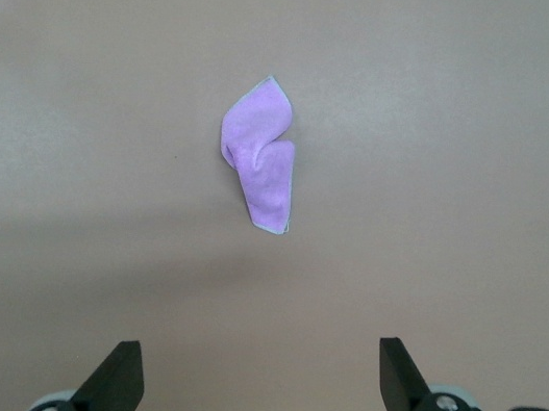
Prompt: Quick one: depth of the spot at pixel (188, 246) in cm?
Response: about 63.7 cm

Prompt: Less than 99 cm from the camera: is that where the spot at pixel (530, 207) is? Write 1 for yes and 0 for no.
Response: 1

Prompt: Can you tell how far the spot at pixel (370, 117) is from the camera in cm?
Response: about 60.2 cm

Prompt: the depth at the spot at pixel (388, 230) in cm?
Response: about 62.4 cm

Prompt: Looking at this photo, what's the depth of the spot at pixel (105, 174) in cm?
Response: about 62.6 cm

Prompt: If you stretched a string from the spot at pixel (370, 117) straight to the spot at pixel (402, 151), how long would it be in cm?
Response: about 7.2 cm

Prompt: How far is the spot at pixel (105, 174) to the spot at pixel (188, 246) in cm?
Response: about 16.7 cm

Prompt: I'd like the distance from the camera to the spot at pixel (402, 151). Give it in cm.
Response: about 60.7 cm

